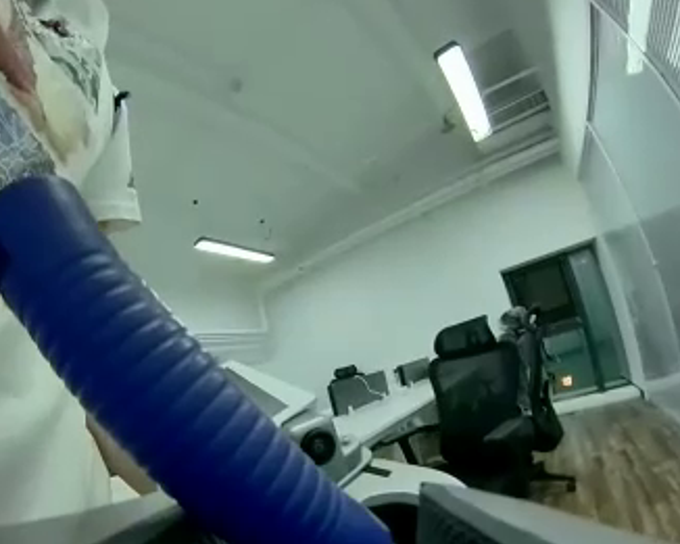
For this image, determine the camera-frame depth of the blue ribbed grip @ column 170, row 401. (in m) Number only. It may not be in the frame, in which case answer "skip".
0.07

